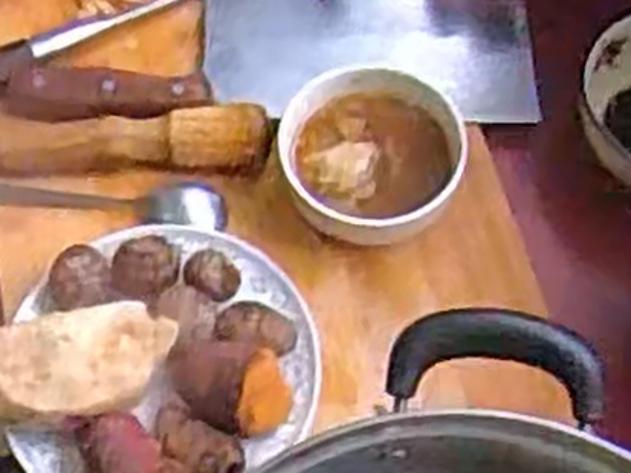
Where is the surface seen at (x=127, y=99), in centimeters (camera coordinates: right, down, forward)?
(-11.3, -8.3, 69.8)

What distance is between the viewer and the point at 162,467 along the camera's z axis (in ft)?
1.90

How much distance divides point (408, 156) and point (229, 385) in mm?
173

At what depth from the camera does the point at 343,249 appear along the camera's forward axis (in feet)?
2.22

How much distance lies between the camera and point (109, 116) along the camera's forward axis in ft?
2.29

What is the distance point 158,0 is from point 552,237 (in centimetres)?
29.8

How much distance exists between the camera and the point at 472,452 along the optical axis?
19.45 inches

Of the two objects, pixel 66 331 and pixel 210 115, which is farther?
pixel 210 115

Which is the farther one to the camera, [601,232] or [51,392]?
[601,232]

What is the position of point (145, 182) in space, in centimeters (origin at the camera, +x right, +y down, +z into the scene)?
(-10.2, -3.3, 69.4)

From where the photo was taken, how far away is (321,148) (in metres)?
0.69

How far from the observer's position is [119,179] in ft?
2.28

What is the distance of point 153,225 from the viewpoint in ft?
2.20

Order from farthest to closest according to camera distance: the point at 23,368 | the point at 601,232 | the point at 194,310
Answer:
the point at 601,232 > the point at 194,310 > the point at 23,368

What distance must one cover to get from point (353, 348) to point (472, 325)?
0.19 meters

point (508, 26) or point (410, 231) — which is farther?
point (508, 26)

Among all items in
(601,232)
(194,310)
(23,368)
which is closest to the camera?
(23,368)

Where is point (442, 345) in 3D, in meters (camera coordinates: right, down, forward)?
(0.053, 0.046, 0.483)

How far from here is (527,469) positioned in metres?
0.50

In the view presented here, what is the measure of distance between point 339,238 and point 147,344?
0.14m

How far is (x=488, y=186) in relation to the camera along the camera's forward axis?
72.4cm

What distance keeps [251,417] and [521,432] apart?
167 millimetres

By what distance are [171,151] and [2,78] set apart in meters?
0.12
